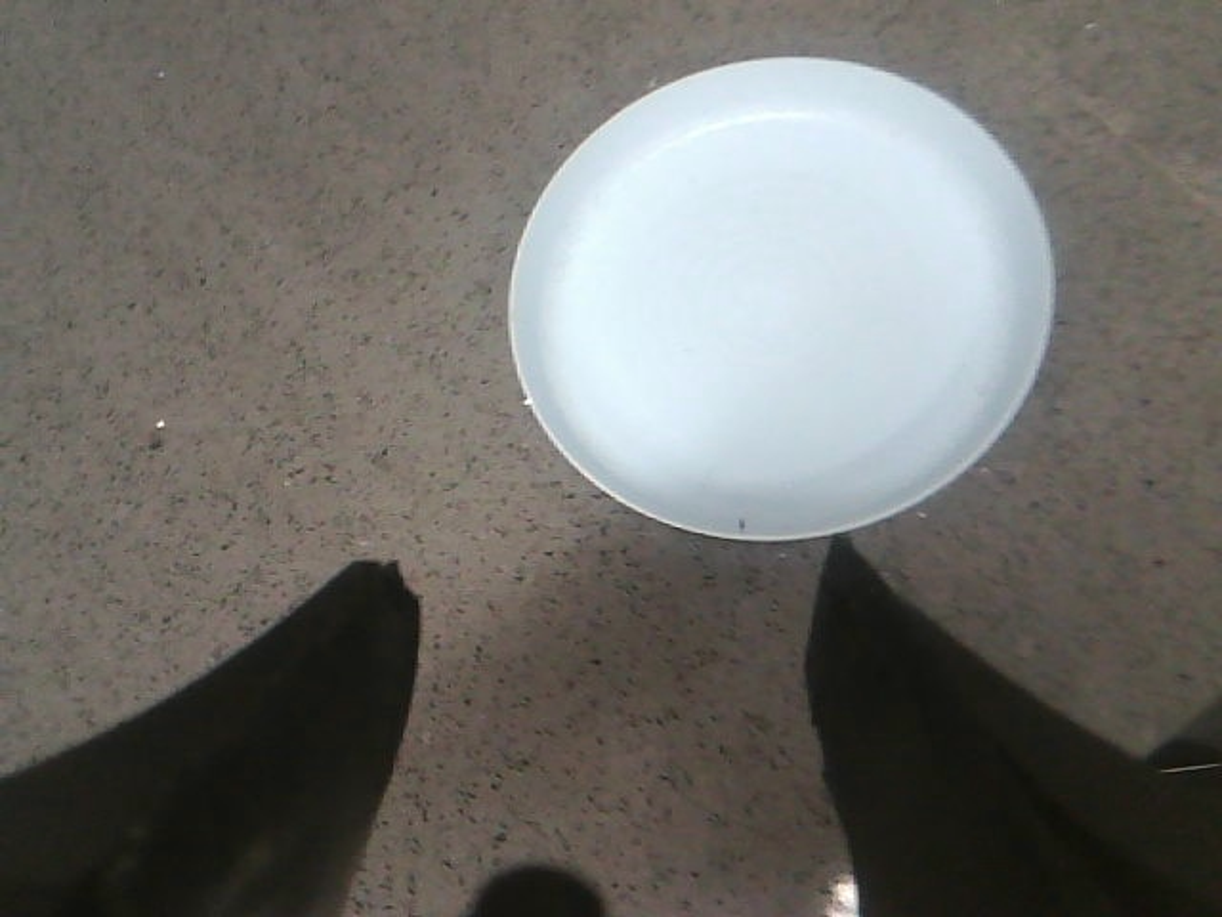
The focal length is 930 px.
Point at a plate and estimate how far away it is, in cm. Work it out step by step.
Position in the image: (783, 285)
Opposite edges: (510, 299), (1053, 299)
Size in pixels = 1053 - 510 = 543 px
Real size ≈ 18.4 cm
Distance from the camera = focal length * real size / size in pixels = 930 * 18.4 / 543 = 31.5 cm
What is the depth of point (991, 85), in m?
0.36
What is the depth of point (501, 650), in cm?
31.8
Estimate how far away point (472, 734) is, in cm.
31.0
